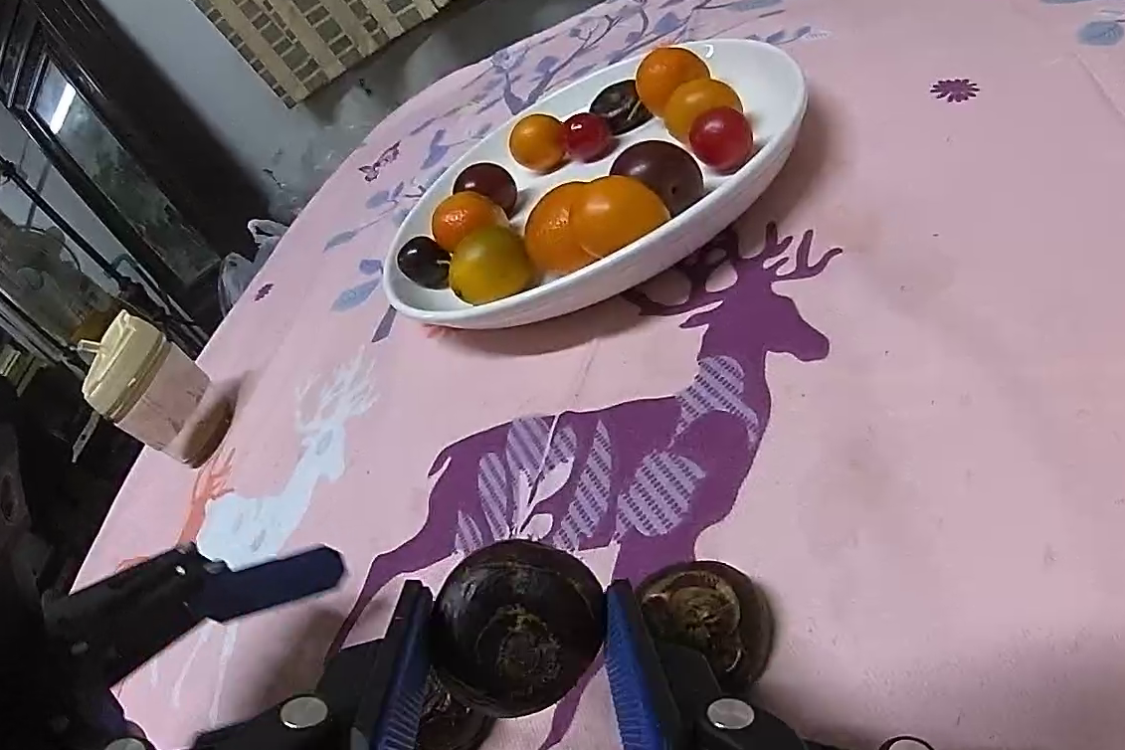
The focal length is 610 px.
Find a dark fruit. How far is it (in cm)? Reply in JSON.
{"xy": [517, 617], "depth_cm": 10.4}
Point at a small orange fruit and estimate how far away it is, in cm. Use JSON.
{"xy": [463, 213], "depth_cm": 31.1}
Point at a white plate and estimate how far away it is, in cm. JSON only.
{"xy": [761, 74], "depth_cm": 26.8}
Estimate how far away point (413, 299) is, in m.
0.31
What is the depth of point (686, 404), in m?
0.20
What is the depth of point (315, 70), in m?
1.17
